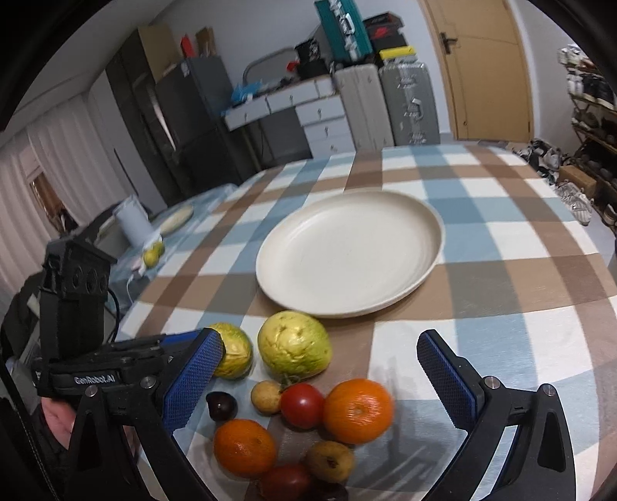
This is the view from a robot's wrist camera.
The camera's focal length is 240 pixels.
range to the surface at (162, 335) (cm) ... 18.4
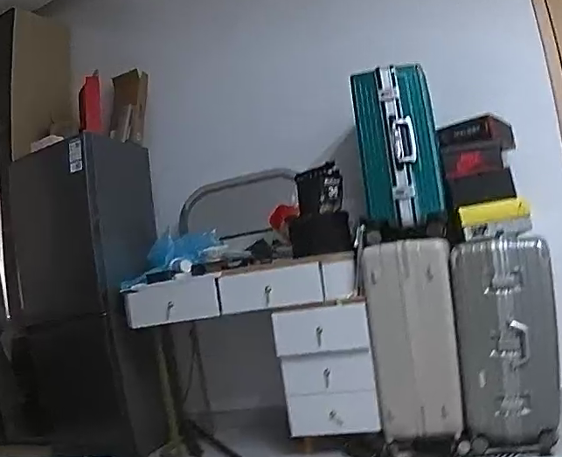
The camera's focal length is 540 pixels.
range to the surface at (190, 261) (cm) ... 221.0
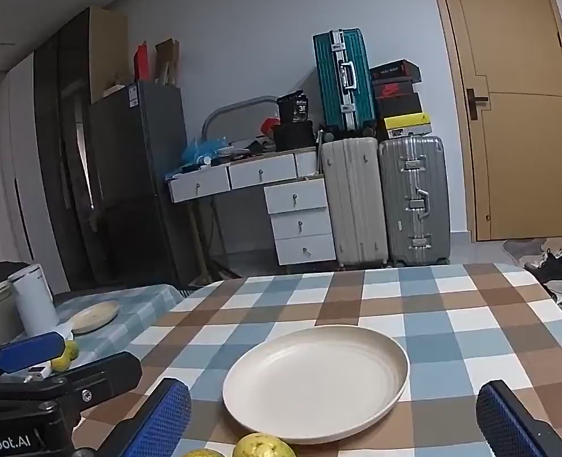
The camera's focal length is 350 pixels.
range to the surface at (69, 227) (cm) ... 260.4
